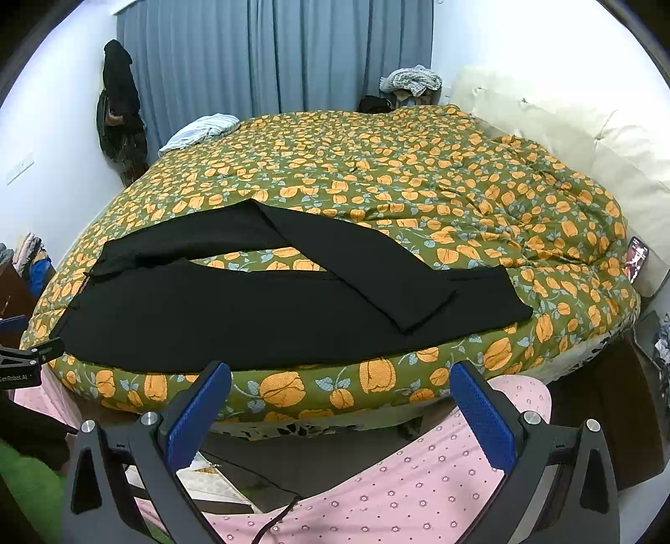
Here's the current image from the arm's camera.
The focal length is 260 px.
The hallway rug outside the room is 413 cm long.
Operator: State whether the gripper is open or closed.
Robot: The gripper is open.
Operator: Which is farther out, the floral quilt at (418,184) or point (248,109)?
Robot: point (248,109)
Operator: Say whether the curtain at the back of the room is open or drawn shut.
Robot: drawn shut
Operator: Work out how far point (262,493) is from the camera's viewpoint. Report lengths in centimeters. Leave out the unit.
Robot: 51.4
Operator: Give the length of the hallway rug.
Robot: 413 cm
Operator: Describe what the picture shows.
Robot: A pair of black pants lies on a bed with a green and orange floral cover, seen from above a gripper with blue pads, with a blue-grey curtain behind.
